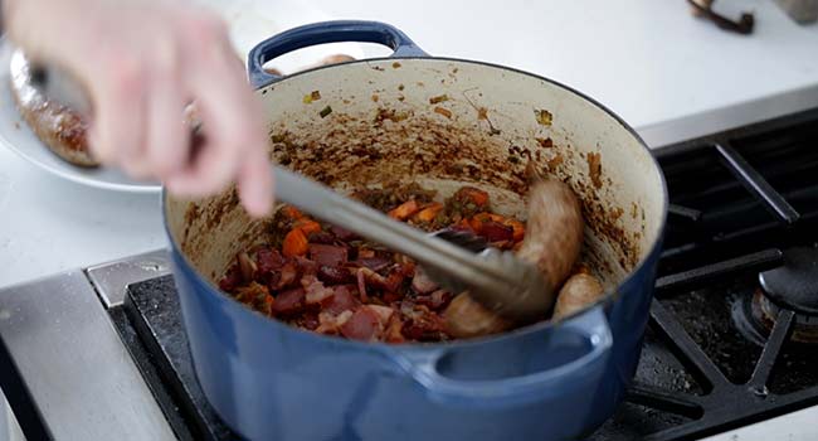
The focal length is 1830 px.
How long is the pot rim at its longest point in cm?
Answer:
24.4 cm
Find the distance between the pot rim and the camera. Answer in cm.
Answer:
88.4 cm
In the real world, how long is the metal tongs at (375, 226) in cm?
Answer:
29.0 cm
